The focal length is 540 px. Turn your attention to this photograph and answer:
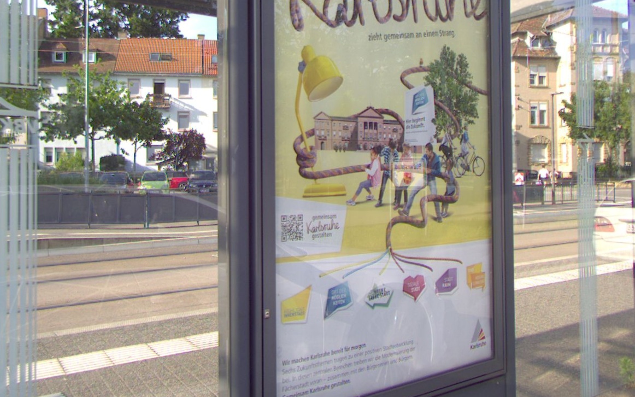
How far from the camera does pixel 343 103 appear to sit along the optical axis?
1954 mm

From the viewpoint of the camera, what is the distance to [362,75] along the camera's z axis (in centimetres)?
204

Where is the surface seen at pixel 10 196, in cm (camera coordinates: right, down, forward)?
(-693, -3, 1152)

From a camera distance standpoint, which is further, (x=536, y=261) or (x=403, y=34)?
(x=536, y=261)

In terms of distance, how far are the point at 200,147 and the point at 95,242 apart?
366 inches

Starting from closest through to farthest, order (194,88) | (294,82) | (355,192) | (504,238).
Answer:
(194,88) → (294,82) → (355,192) → (504,238)

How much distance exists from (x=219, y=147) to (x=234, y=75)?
0.21 metres

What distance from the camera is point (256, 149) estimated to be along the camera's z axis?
63.6 inches

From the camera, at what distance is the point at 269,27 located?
1.81m

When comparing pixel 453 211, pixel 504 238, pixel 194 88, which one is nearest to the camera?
pixel 194 88

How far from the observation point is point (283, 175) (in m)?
1.83

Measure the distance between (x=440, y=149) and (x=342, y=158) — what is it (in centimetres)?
55

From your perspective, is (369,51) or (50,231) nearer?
(369,51)

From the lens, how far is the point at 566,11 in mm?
2837

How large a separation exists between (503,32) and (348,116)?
3.27ft

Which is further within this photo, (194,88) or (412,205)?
(412,205)

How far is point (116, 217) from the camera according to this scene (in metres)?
13.0

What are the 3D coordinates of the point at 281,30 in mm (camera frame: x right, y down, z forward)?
(-118, -519, 1697)

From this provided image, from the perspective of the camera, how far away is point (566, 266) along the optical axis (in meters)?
6.91

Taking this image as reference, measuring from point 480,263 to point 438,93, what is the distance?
7.04 m

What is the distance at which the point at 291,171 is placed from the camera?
67.5 inches

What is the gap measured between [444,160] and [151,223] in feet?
37.3

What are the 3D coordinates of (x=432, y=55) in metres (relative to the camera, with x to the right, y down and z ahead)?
(0.47, -0.57, 2.27)
